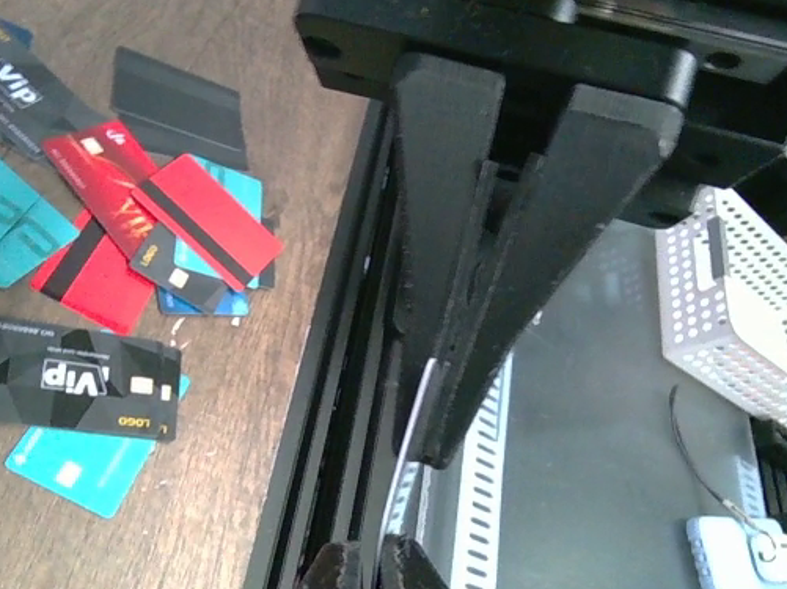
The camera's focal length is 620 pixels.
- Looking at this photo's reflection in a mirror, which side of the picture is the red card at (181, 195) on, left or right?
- Right
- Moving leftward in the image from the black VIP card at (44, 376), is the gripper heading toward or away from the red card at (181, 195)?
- Away from
